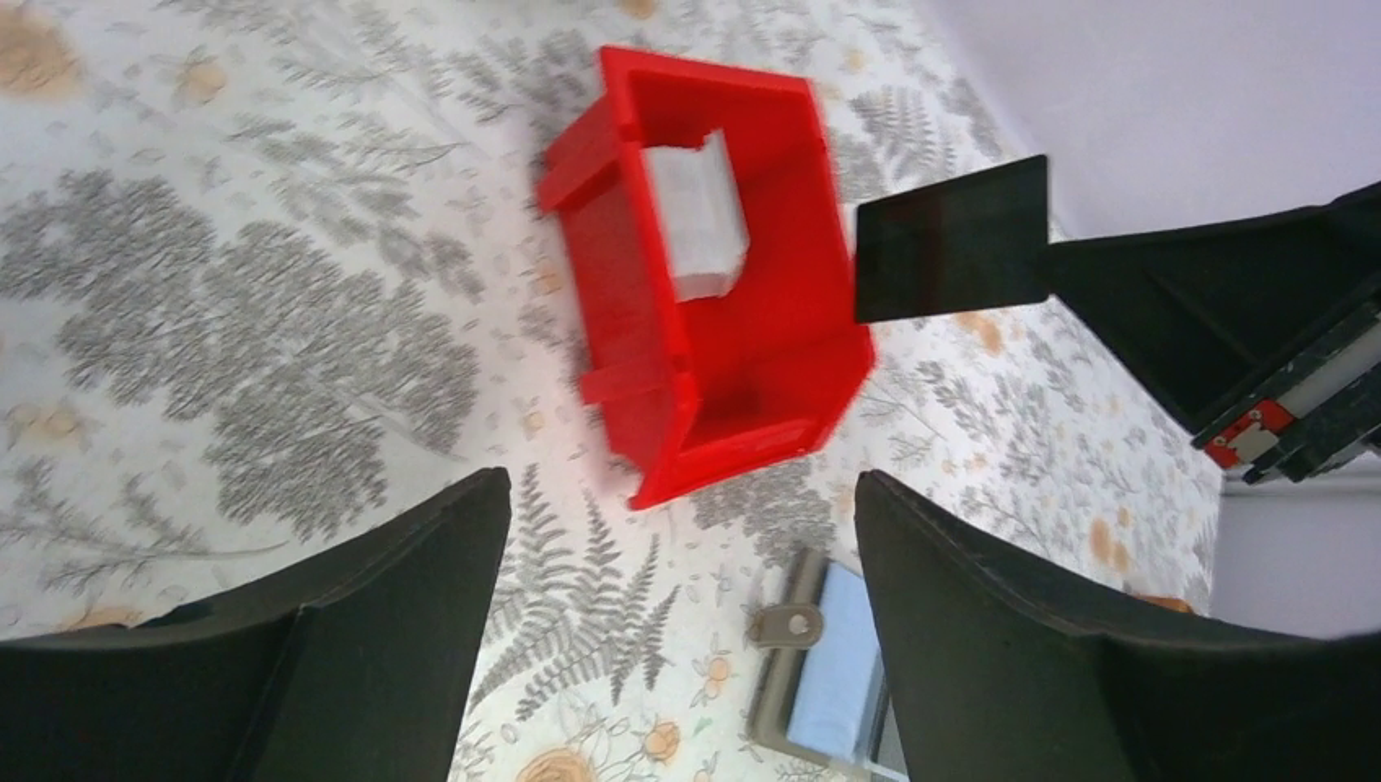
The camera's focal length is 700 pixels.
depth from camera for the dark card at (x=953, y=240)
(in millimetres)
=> approximately 268 millimetres
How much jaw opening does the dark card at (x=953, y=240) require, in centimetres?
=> approximately 5.2 centimetres
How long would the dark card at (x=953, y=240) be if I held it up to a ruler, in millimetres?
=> approximately 77 millimetres
